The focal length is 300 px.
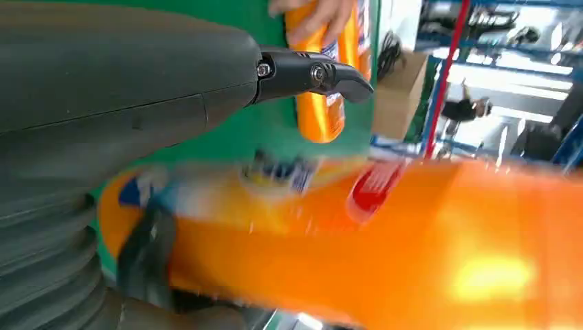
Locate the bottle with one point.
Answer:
(412, 248)

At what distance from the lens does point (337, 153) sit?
0.755 meters

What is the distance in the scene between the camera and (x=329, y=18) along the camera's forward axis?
0.368 metres
